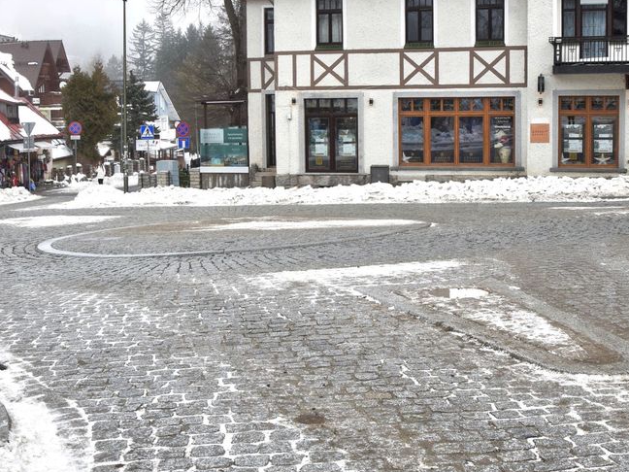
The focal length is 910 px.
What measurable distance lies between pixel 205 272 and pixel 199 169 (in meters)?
21.7

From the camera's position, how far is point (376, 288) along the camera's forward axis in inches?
417

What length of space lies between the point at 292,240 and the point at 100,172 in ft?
163

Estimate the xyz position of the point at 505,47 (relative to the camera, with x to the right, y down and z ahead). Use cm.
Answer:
(626, -620, 2974)

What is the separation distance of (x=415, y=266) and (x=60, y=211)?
17.3 m

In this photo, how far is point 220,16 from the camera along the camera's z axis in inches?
1961

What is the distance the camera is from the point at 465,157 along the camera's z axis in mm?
30445

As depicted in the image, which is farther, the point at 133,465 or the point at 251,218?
the point at 251,218

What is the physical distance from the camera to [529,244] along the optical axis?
48.1ft

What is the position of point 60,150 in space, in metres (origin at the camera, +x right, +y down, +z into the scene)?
(-19.78, -6.71, 71.00)

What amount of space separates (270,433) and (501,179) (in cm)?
2359

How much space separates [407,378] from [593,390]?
1.33 m

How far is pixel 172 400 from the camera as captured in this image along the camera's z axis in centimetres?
647

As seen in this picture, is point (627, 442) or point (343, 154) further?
point (343, 154)

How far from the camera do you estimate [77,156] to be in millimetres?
67401

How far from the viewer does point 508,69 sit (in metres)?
29.8

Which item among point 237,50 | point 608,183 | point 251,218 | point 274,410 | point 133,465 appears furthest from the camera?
point 237,50

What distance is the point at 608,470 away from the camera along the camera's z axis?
4.94 meters

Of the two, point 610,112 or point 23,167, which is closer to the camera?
point 610,112

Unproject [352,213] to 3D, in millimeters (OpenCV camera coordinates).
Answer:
(924, -555, 21994)

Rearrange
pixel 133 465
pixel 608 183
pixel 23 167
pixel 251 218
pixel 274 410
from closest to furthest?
1. pixel 133 465
2. pixel 274 410
3. pixel 251 218
4. pixel 608 183
5. pixel 23 167

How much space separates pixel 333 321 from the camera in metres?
8.92

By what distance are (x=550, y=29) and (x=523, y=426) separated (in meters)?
25.2
